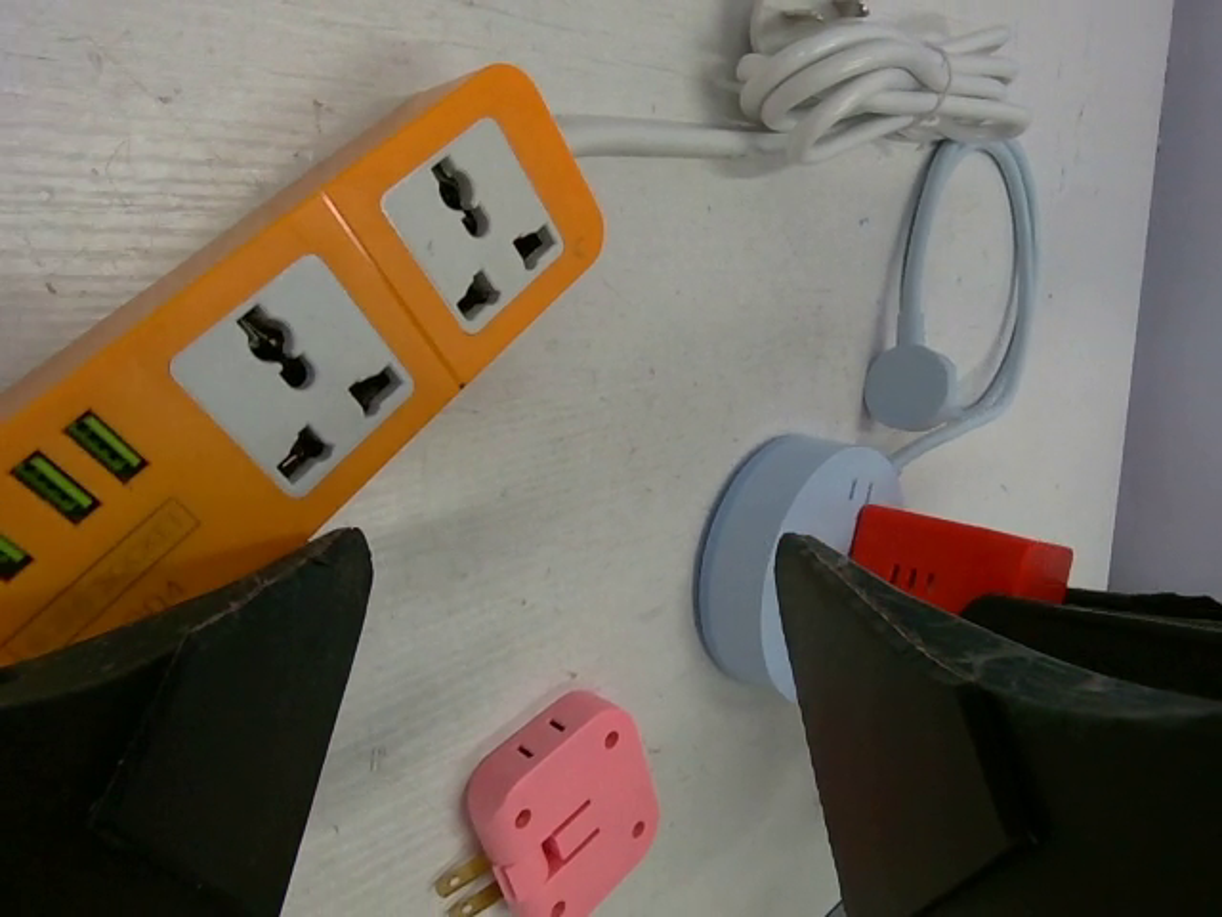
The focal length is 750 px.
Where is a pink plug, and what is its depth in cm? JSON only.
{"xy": [562, 803], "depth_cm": 22.2}
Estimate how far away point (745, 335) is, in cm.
27.1
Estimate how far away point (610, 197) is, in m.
0.220
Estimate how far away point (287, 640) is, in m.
0.113
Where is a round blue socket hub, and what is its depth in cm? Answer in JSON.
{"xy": [808, 486], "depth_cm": 26.3}
